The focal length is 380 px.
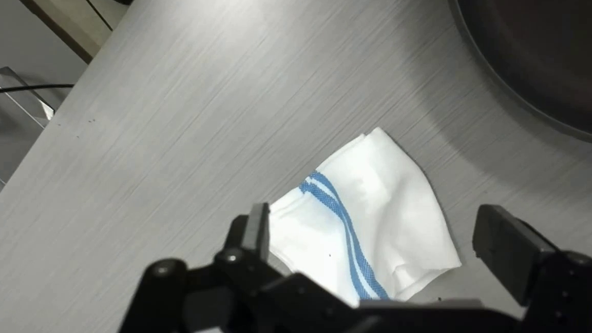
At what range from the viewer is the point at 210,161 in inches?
14.63

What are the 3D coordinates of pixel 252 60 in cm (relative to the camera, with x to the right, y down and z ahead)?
(-3.9, -9.5, 34.0)

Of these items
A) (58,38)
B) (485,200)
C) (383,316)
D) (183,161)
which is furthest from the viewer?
(58,38)

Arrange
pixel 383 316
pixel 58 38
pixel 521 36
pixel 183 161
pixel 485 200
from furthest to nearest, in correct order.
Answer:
pixel 58 38, pixel 183 161, pixel 485 200, pixel 521 36, pixel 383 316

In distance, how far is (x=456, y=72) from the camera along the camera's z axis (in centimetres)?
31.3

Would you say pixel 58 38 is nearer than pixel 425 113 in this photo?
No

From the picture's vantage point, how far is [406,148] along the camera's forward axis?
0.338 metres

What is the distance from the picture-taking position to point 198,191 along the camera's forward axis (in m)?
0.382

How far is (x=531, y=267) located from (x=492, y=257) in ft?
0.079

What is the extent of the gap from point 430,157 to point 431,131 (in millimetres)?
24

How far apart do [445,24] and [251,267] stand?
276 mm

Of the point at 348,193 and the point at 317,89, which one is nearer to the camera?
the point at 348,193

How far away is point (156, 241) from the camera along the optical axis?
405mm

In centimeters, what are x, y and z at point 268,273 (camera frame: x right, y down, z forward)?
(-0.8, 3.1, 10.7)

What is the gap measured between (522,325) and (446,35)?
0.278 metres

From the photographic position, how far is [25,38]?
0.999 metres

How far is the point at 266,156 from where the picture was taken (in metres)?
0.361

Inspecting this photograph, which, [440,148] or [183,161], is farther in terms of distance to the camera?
[183,161]

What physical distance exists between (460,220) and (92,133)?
14.51 inches

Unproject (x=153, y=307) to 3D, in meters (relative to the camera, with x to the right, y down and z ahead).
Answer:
(-0.035, 0.035, 0.094)

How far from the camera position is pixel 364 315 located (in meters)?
0.086

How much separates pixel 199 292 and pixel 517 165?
1.012ft

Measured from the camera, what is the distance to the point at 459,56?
1.015 feet
